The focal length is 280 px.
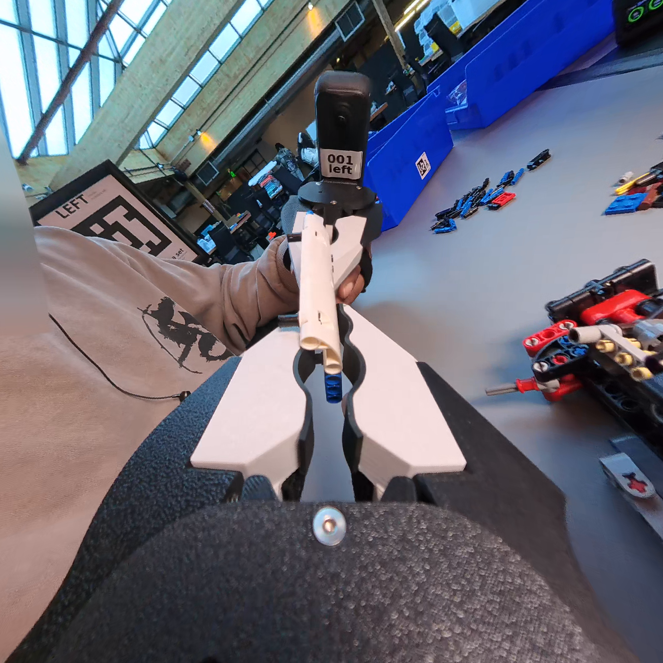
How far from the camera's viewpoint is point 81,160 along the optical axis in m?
4.504

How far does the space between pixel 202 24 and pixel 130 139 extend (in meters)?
1.918

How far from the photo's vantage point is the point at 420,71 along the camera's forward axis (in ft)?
11.326

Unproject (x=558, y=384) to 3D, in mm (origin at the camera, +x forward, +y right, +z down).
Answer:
(129, 105, 25)

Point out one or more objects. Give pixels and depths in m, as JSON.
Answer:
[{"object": "red star", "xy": [631, 480], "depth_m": 0.095}, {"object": "white panels", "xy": [317, 287], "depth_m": 0.115}, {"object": "blue beam", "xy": [333, 385], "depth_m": 0.114}]

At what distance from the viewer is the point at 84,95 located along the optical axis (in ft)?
15.513

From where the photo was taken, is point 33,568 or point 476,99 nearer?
point 33,568

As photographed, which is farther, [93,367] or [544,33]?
[544,33]

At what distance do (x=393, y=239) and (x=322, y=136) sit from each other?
0.686ft

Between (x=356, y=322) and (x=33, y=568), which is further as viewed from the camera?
(x=33, y=568)

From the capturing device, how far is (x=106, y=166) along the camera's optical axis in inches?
26.55

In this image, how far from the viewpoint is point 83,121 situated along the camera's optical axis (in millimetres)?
4920

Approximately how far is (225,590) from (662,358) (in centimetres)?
12.8

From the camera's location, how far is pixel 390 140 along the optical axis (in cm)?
41.3

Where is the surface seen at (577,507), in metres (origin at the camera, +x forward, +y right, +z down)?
(0.110, 0.097, 0.070)

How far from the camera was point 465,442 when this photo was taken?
0.068 meters

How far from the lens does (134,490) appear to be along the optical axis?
5.8 cm

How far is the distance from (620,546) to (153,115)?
6074 millimetres
